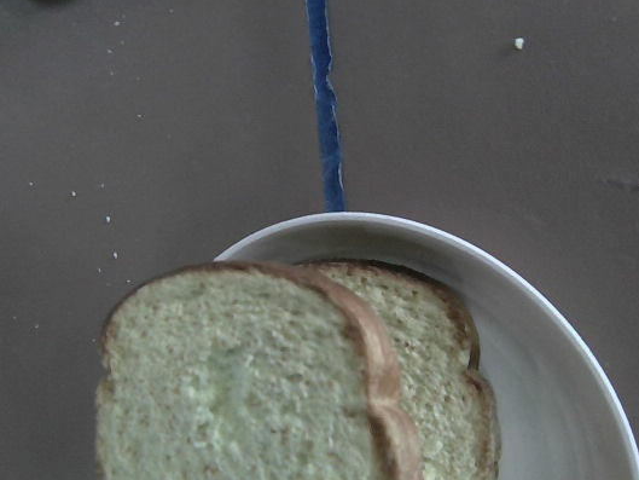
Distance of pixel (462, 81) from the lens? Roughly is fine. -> 9 inches
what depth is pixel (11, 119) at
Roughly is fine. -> 13 inches
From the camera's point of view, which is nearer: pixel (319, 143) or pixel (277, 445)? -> pixel (277, 445)
